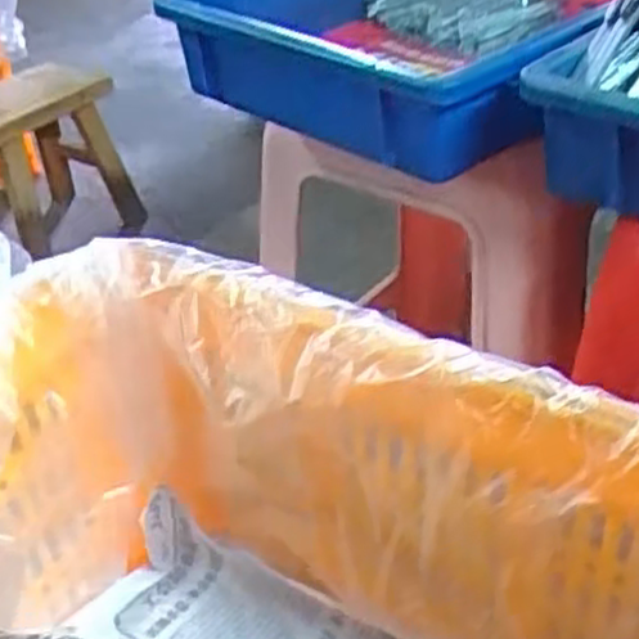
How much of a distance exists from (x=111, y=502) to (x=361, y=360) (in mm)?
185

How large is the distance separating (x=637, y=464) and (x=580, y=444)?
0.023 m

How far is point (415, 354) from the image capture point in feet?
1.275

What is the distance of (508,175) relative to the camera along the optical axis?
0.645 metres

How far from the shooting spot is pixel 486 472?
38.1 centimetres

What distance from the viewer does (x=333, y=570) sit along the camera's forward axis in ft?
1.633

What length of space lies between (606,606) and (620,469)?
7.8 cm

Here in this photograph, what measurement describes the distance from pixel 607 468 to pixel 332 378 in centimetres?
11.8

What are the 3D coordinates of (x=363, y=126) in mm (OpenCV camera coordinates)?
(29, -126, 653)

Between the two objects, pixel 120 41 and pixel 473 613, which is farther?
pixel 120 41

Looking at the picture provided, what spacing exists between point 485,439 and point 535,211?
0.304 metres

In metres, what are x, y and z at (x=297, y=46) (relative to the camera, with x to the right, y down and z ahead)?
(-0.014, -0.176, 0.650)

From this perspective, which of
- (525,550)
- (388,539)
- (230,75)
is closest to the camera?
(525,550)

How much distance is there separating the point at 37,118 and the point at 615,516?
1127 mm

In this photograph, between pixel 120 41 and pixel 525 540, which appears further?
pixel 120 41

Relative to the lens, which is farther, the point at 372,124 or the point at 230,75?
the point at 230,75

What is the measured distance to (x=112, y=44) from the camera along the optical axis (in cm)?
229.7

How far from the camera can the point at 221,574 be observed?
536mm

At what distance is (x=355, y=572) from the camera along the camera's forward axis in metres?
0.488

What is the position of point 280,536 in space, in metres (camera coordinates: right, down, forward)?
(-0.020, 0.113, 0.504)

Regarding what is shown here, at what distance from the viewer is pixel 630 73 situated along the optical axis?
56.7cm

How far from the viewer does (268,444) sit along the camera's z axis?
44.0 centimetres

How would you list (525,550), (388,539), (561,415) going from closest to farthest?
(561,415) → (525,550) → (388,539)
